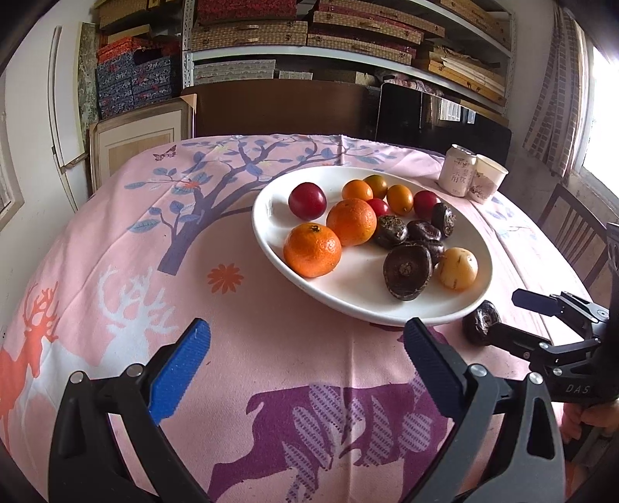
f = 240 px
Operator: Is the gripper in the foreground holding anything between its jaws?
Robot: No, there is nothing between its jaws.
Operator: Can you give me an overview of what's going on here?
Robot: A table with a pink cloth decorated with deer and trees holds a white plate of fruit and dark, wrinkled items, with two cups nearby. Shelves stacked with patterned boxes stand behind it, and a bright window is on the right. A gripper's jaws are in the foreground, and another dark gripper-like device is on the right with a hand beside it.
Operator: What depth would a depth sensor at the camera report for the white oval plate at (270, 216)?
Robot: It's about 9.1 inches away.
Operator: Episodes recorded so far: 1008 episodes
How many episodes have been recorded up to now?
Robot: 1008 episodes
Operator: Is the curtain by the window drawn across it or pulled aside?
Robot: The curtain is pulled aside, letting bright light in.
